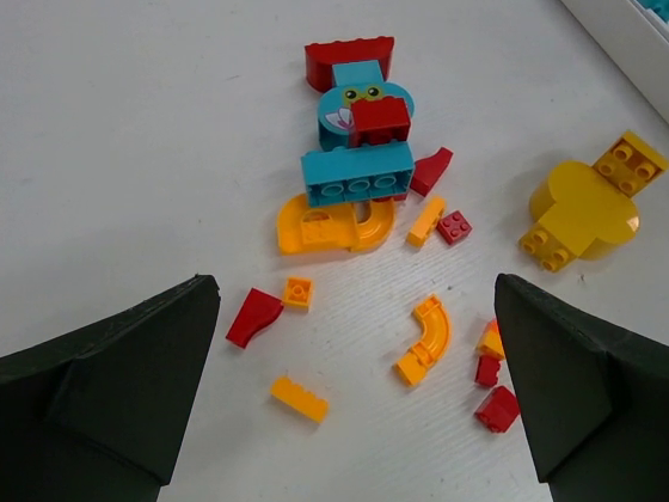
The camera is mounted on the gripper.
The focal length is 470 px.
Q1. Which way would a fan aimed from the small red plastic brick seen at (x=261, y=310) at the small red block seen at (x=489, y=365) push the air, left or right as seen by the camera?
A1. Right.

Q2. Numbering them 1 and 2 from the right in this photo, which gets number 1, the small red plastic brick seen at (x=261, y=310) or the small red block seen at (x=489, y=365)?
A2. The small red block.

